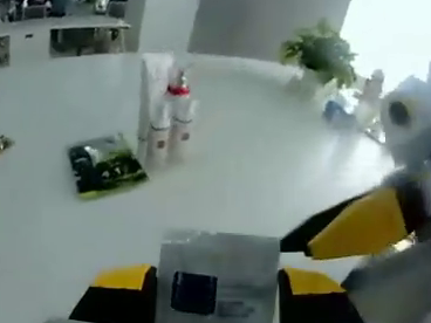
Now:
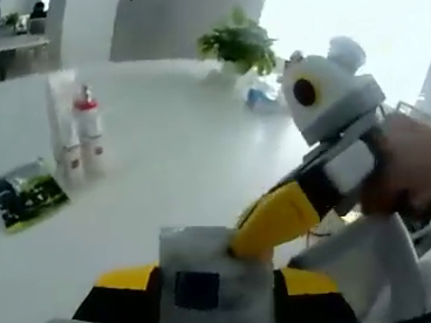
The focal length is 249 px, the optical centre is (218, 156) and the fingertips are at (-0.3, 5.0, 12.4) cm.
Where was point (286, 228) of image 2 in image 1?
[374, 239]
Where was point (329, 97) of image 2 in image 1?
[424, 121]
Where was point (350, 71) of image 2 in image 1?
out of view
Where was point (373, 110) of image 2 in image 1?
out of view
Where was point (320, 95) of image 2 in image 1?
[414, 118]
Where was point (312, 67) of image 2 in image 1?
[410, 89]
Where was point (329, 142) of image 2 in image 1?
[418, 165]
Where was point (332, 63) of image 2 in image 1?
[430, 89]
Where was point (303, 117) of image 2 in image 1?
[395, 137]
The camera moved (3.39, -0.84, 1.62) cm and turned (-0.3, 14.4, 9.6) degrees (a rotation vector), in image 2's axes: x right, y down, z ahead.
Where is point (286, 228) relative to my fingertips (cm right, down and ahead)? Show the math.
Same point in image 1: (374, 239)
Lens distortion: too large to triangulate
Depth by eye ≈ 12.0 cm
Right of the camera ≈ 3.5 cm
Down from the camera ≈ 3.7 cm
From the fingertips = (right, down, depth) - fingertips = (3.5, 3.7, 12.0) - (-0.3, 5.0, 12.4) = (3.8, -1.3, -0.4) cm
Is that point where the fingertips would close? maybe
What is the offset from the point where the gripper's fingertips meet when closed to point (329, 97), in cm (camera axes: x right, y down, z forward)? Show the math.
Same point in image 1: (424, 121)
Lens distortion: too large to triangulate
Depth by eye ≈ 17.1 cm
Right of the camera ≈ 8.4 cm
Down from the camera ≈ -4.5 cm
From the fingertips = (right, down, depth) - fingertips = (8.4, -4.5, 17.1) - (-0.3, 5.0, 12.4) = (8.7, -9.5, 4.7) cm
Is that point where the fingertips would close? no
